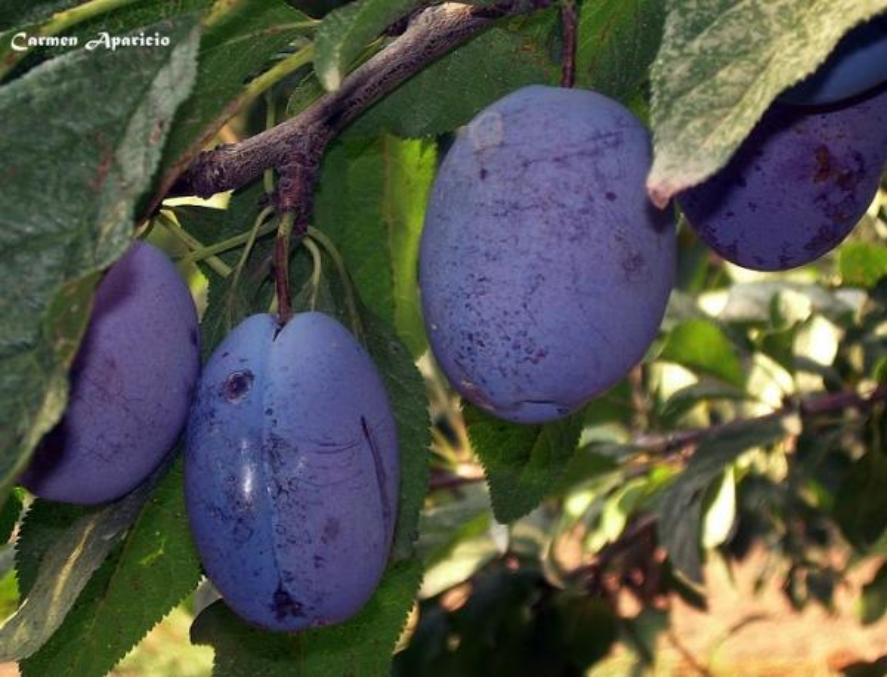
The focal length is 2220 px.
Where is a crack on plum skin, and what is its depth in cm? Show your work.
Location: (379, 475)
Edges: (364, 417), (389, 532)
Span in pixels = √((389 − 364)² + (532 − 417)²) = 118 px
Physical span ≈ 1.8 cm
Distance = focal length × physical span ÷ span in pixels = 2220 × 1.8 ÷ 118 = 33.9 cm
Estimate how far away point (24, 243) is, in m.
0.283
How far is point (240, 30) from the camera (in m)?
0.337
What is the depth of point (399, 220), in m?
0.440
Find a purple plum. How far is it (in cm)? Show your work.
Location: (544, 254)
Edges: (524, 420), (565, 89)
Span in pixels = √((565 − 524)² + (420 − 89)²) = 334 px
Physical span ≈ 4.7 cm
Distance = focal length × physical span ÷ span in pixels = 2220 × 4.7 ÷ 334 = 31.2 cm
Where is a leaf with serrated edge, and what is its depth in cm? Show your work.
Location: (521, 458)
Edges: (485, 472), (578, 438)
Span in pixels = √((578 − 485)² + (472 − 438)²) = 99 px
Physical span ≈ 1.8 cm
Distance = focal length × physical span ÷ span in pixels = 2220 × 1.8 ÷ 99 = 40.4 cm
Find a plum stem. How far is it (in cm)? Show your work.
Location: (283, 266)
Edges: (283, 325), (284, 212)
Span in pixels = √((284 − 283)² + (325 − 212)²) = 113 px
Physical span ≈ 1.8 cm
Distance = focal length × physical span ÷ span in pixels = 2220 × 1.8 ÷ 113 = 35.4 cm
